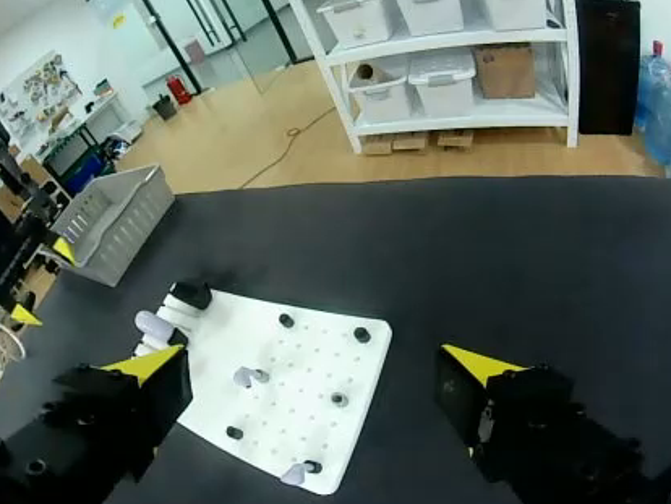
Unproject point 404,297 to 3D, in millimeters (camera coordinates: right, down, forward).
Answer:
(63, 42, 310)

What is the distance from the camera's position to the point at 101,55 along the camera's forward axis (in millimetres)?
3351

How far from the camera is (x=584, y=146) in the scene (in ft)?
4.135

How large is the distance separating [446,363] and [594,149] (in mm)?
1707

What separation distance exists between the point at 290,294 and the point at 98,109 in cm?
453.7

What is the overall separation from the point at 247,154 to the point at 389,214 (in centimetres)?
213.5

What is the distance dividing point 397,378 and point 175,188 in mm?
2574

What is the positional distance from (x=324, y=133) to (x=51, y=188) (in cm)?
283.4

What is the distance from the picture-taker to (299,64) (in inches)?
130.37

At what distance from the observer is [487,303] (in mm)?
274

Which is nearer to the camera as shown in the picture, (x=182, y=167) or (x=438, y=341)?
(x=438, y=341)

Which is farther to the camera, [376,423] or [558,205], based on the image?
[558,205]

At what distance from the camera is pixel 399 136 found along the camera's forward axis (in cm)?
172.7

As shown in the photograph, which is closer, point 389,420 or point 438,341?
point 389,420

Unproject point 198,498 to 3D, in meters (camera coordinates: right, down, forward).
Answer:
(-0.123, 0.231, 0.238)

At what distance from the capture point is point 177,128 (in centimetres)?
338.0

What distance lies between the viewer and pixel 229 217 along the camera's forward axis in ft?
1.626

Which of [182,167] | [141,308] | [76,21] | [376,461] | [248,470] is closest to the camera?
[376,461]

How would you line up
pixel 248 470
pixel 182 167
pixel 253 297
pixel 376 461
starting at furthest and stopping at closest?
pixel 182 167, pixel 253 297, pixel 248 470, pixel 376 461

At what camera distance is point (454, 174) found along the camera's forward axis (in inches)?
58.02

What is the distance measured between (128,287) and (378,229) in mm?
401

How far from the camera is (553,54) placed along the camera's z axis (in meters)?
1.346

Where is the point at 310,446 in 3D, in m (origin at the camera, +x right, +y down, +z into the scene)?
(-0.019, 0.157, 0.244)
